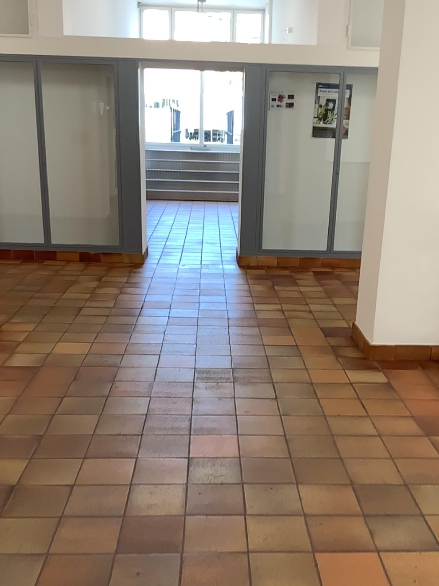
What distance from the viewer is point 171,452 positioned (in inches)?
131

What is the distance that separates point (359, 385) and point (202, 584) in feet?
7.02

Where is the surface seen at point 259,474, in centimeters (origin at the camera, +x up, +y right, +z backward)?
(-86, 19, -313)

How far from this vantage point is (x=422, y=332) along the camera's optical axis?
467cm

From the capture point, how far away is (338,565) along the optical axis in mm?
2452

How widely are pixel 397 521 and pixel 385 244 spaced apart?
7.23 ft

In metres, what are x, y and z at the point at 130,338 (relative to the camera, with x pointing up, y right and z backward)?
(-0.34, -0.66, -4.97)

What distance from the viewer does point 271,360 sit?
182 inches

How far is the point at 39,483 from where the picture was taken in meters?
3.00

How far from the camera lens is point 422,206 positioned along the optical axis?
14.5 ft

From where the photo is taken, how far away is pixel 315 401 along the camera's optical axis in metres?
3.97

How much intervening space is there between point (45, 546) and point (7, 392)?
1603 millimetres

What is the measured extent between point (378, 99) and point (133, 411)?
8.20ft

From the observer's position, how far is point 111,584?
7.69ft

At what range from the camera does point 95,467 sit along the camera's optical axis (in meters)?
3.14

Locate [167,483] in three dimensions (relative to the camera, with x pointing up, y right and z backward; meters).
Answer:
(-0.87, -0.23, -3.03)
